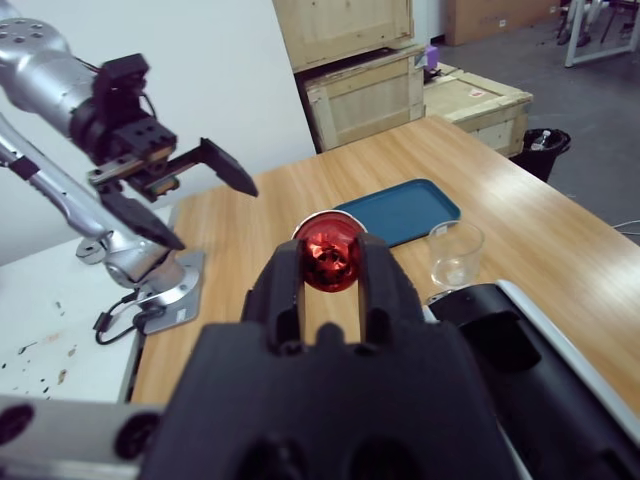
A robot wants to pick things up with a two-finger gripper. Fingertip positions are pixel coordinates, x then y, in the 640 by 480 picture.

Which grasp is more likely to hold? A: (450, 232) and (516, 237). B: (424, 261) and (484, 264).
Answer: B

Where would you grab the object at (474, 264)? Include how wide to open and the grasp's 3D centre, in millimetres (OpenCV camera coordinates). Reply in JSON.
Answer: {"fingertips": [[424, 248], [487, 253]], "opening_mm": 90, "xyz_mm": [194, -5, 460]}

